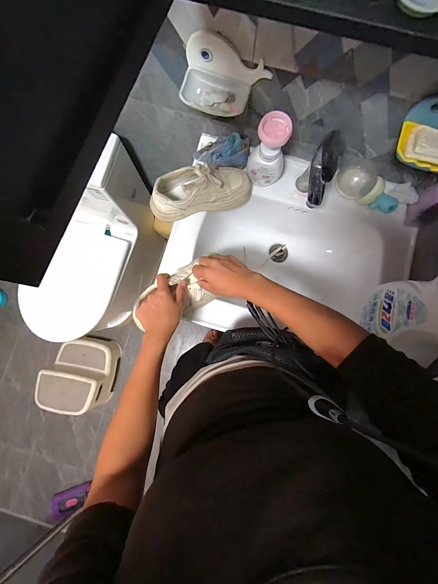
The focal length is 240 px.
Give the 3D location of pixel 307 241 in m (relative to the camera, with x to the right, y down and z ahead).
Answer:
(0.258, -0.148, 0.707)

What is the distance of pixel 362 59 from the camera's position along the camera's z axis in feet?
1.252

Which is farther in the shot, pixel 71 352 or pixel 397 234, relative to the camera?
pixel 71 352

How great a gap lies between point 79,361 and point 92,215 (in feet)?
2.218

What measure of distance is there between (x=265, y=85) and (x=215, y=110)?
109 mm

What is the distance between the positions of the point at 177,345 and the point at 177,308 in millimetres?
862

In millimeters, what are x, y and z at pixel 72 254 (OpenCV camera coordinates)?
(-546, -140, 900)

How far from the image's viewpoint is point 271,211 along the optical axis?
2.359ft

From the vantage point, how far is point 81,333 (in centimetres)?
91.3

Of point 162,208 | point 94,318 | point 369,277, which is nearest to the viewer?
point 162,208

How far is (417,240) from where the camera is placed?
580 mm

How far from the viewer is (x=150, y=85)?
524 millimetres

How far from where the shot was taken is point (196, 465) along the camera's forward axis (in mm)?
240

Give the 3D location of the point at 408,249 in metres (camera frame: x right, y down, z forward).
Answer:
(0.460, -0.102, 0.586)

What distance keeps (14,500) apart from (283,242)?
5.474 ft

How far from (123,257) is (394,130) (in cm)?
85.2

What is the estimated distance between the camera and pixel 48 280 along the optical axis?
894 mm

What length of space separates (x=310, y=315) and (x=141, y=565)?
0.319 m

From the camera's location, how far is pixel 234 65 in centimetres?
43.6

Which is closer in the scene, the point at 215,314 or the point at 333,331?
the point at 333,331

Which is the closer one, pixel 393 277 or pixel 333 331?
pixel 333 331

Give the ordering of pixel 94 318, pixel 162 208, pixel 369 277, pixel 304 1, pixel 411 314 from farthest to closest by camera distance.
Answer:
1. pixel 94 318
2. pixel 369 277
3. pixel 162 208
4. pixel 411 314
5. pixel 304 1

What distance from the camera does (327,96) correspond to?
0.454 metres
